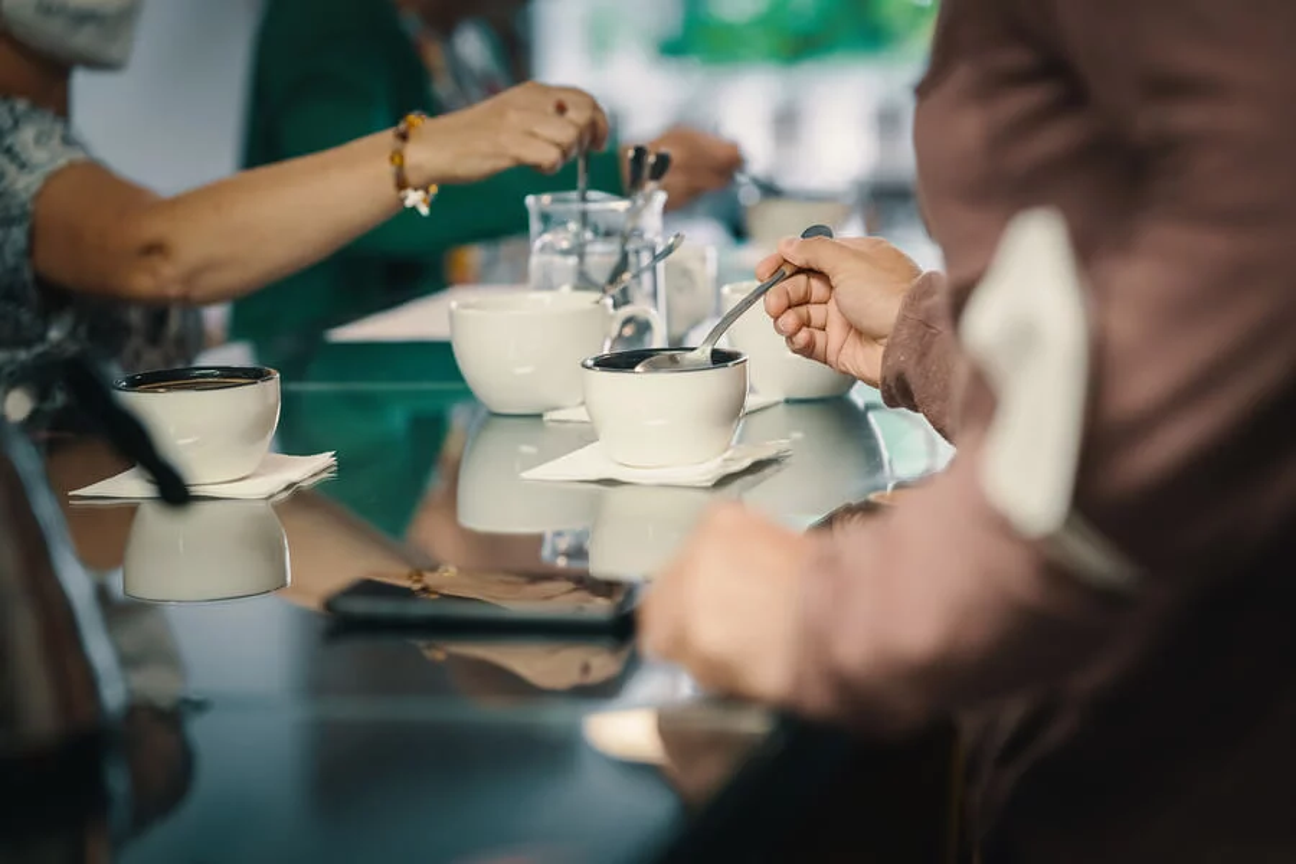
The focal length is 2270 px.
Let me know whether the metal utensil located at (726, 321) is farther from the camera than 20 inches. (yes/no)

yes

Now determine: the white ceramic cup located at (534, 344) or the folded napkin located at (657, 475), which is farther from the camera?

the white ceramic cup

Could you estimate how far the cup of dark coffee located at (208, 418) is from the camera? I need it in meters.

1.211 meters

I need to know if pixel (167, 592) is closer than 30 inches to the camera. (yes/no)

no

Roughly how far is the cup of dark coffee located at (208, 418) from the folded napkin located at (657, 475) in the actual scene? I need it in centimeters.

24.3 centimeters

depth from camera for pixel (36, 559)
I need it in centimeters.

95.5 centimeters

